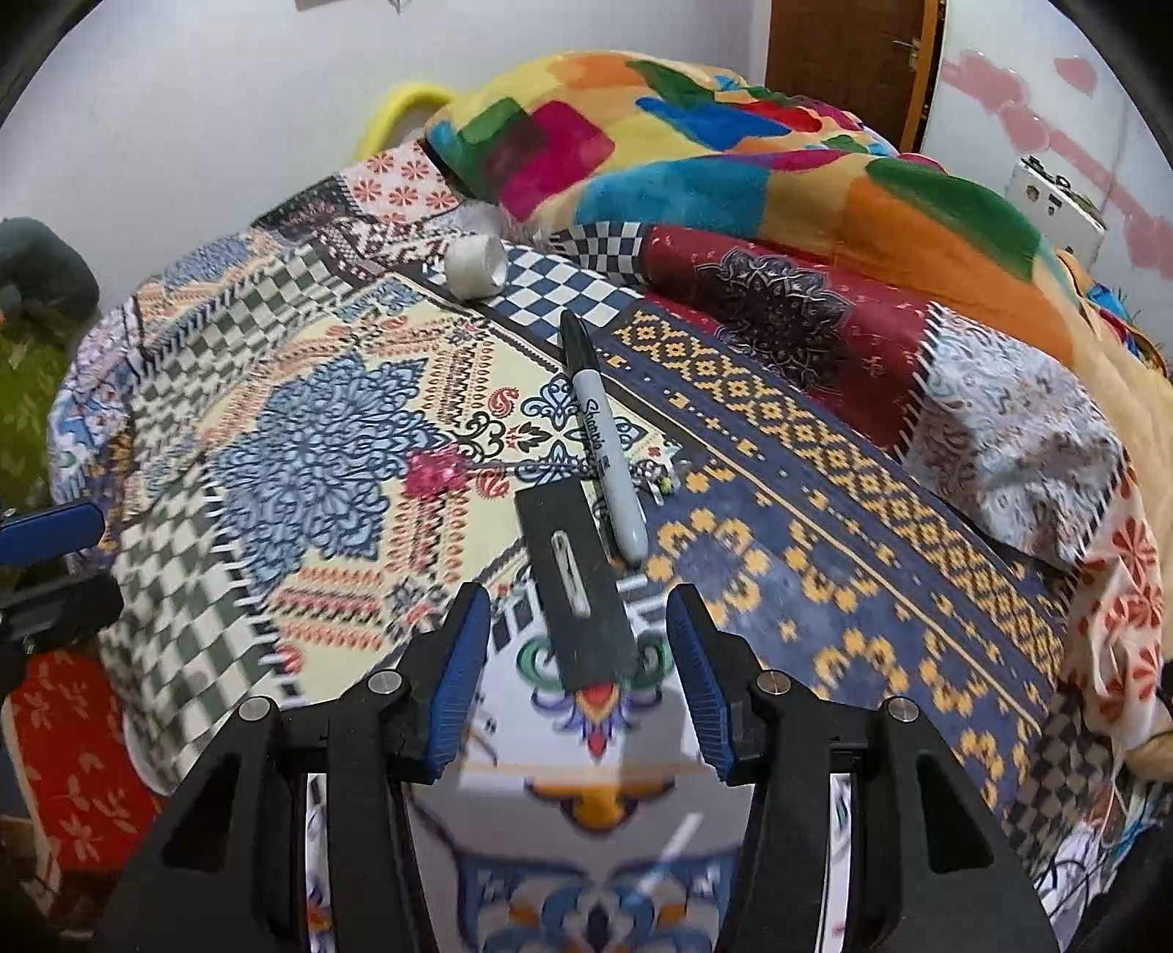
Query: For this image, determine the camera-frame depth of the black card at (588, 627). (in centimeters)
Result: Roughly 13.8 cm.
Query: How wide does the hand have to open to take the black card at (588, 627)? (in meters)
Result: Roughly 0.026 m.
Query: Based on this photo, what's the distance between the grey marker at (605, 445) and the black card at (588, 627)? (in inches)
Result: Roughly 2.6 in.
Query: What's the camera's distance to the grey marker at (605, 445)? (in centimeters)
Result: Roughly 16.5 cm.
